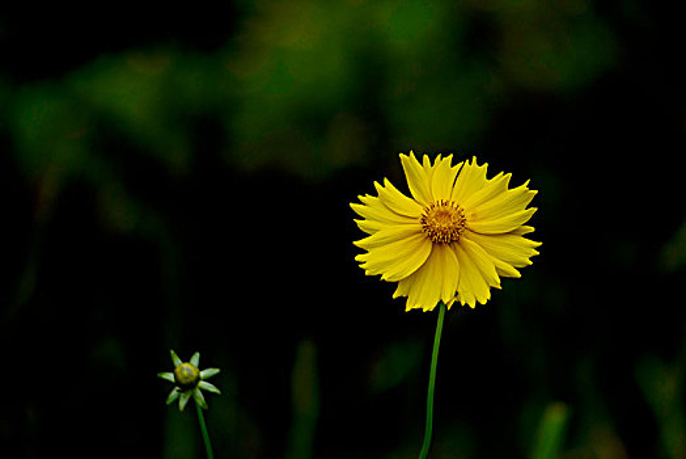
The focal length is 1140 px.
Question: Estimate the camera's range to the flower petal at (396, 257). I need it in centimetres. Just the number.
Answer: 30.0

Question: Say the depth of the flower disc florets at (443, 222). I need it in centimetres. Just the number.
Answer: 30.2

Question: What's the depth to the yellow daisy-like flower at (445, 232), in centimetres? Just the number.
Answer: 29.9

Question: From where this photo was taken, how far away is the point at (487, 264), in centimetres? Just the number.
Answer: 29.0

Question: Give me the direct distance from the flower disc florets at (443, 222) to the yellow daisy-like flower at (445, 232). I need it in centimetres. Just the number.
Answer: 0.4

Question: What's the depth of the point at (405, 222) in this frame, in centimetres? Just the number.
Answer: 30.9

